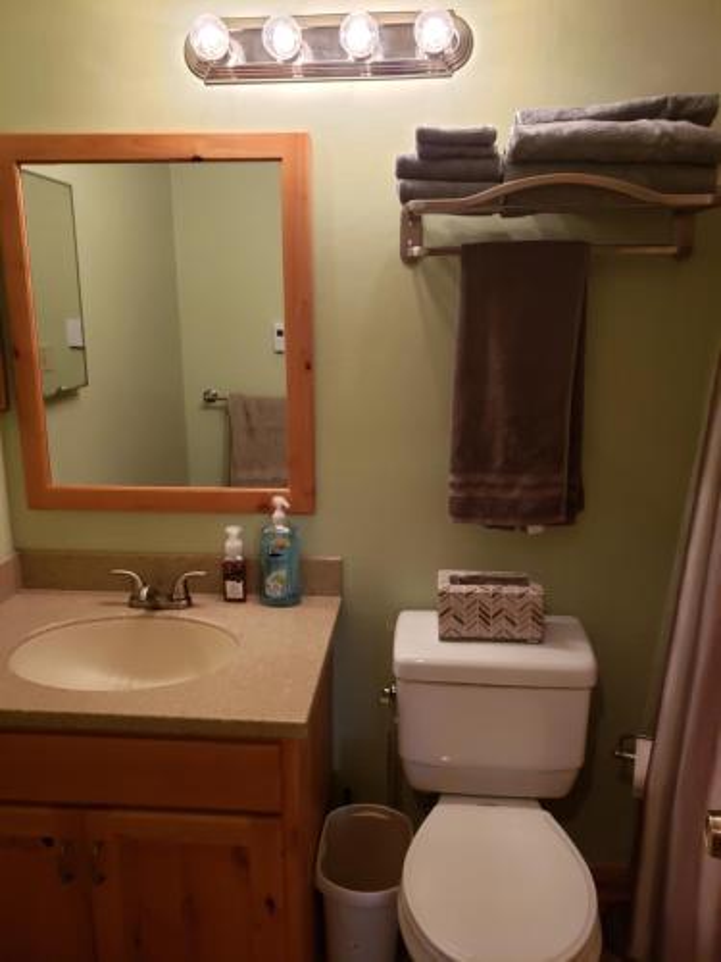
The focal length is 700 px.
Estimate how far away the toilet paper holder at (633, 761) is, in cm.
153.5
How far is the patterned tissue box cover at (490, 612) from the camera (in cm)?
153.8
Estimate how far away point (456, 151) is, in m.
1.36
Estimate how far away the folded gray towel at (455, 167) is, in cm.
136.8
